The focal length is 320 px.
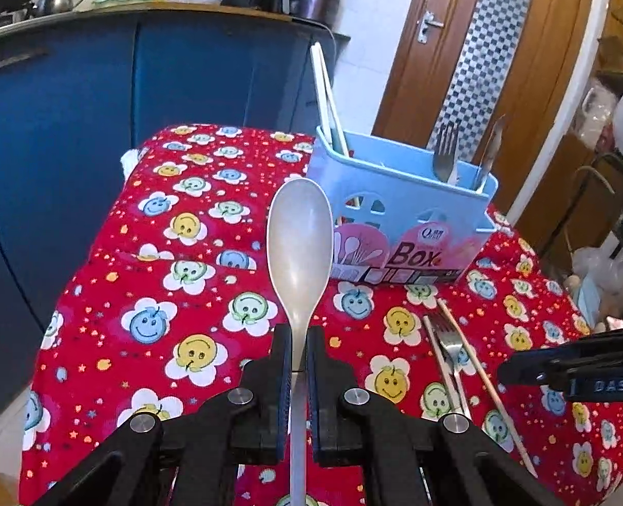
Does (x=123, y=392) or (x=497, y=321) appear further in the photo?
(x=497, y=321)

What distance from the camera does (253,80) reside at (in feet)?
3.050

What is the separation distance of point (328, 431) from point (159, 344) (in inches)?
6.14

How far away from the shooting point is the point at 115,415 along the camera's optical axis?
5.43 inches

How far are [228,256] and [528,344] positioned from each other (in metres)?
0.305

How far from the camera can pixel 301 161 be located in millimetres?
435

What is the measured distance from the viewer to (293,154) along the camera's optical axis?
0.445 metres

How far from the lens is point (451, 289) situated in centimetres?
29.7

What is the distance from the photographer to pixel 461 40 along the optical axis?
1.135 meters

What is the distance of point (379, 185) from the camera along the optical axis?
0.214m

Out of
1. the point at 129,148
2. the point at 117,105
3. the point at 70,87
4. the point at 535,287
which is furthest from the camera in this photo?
the point at 129,148

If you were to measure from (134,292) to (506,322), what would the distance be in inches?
13.36

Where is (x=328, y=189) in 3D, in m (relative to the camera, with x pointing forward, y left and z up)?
(0.218, -0.012, 0.044)

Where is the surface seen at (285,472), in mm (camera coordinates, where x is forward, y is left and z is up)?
(145, 13, -121)

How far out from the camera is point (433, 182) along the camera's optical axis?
0.697 ft

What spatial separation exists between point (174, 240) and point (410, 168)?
0.730 feet

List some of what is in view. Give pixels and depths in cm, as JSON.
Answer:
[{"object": "beige plastic spoon", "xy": [300, 244], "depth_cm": 13.0}, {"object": "wooden door", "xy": [488, 38], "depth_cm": 107.5}, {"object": "blue utensil box", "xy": [411, 207], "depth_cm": 22.8}]
